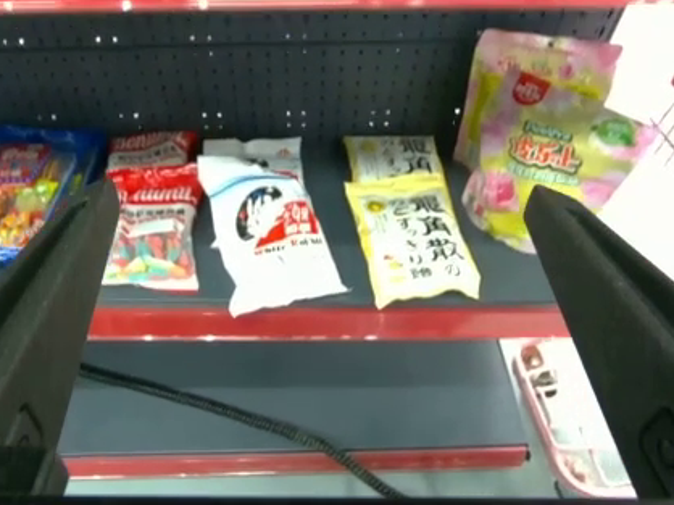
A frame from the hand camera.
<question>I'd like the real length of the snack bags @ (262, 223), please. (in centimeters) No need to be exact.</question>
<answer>17 centimeters</answer>
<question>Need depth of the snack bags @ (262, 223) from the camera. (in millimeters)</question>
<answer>603 millimeters</answer>
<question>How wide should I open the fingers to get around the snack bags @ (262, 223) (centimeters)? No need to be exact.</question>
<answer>12 centimeters</answer>
